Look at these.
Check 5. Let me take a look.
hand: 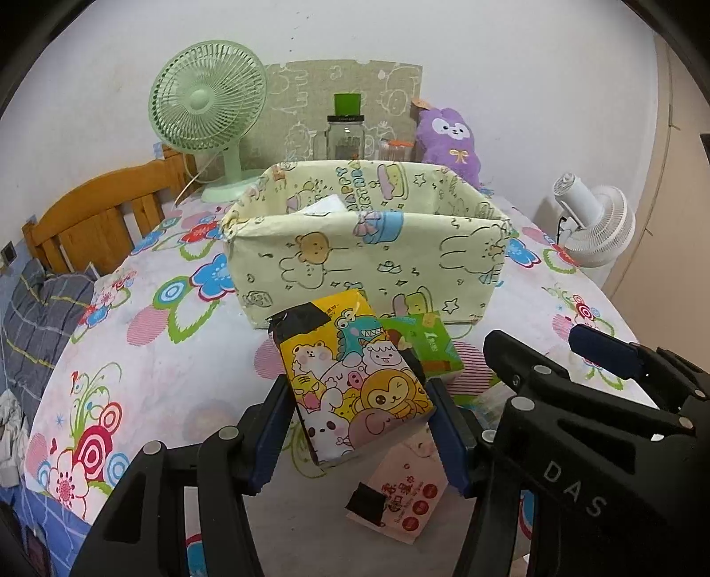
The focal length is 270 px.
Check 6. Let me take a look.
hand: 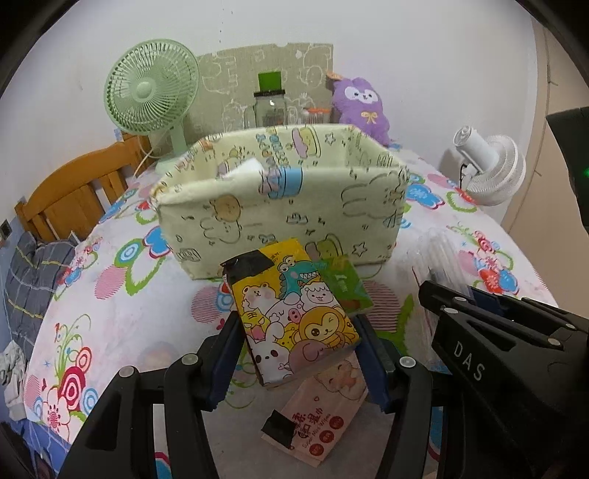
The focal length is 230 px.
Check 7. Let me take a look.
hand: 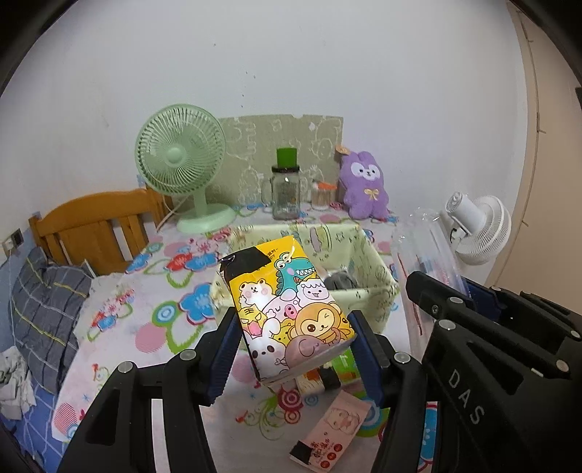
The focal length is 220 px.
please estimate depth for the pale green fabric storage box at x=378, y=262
25.8 centimeters.
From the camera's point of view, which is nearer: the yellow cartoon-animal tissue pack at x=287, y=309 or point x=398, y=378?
Point x=398, y=378.
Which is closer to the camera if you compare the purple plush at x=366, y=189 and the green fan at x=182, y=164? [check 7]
The green fan.
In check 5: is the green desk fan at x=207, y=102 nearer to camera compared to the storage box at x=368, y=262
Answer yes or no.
No.
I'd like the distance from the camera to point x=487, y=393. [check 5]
17.5 centimeters.
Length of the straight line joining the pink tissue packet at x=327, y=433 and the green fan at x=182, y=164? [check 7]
50.9 centimeters.
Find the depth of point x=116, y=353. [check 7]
22.7 centimeters.
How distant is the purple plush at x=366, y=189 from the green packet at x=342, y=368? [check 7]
49.3 centimeters.
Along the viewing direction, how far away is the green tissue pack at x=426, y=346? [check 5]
17.6 centimeters.
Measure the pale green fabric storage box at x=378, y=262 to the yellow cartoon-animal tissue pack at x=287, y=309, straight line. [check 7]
18.8 centimeters.
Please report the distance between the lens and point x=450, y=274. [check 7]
11.6 centimeters.
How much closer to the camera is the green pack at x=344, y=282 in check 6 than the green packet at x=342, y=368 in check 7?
5.1 centimeters.
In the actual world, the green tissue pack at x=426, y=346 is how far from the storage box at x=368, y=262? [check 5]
6.7 centimeters.
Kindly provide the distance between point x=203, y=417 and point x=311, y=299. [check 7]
20.0 centimeters.
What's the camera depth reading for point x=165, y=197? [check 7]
61.7 centimeters.
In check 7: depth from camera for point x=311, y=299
10.7 centimeters.
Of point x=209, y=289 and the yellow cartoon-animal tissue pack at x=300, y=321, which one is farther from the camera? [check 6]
Point x=209, y=289.
